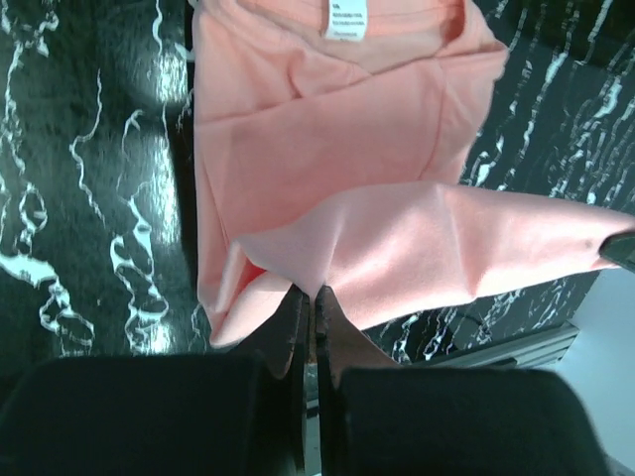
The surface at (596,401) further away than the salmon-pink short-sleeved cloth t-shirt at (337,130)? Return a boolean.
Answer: true
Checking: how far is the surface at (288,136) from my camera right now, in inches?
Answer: about 9.8 in
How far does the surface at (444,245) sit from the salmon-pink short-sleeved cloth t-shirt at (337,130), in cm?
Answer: about 11.9 cm
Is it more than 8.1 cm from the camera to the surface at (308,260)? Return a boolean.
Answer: true
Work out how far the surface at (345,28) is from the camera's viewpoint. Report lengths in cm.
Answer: about 23.2 cm
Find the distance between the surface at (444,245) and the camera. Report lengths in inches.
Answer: about 7.4 in
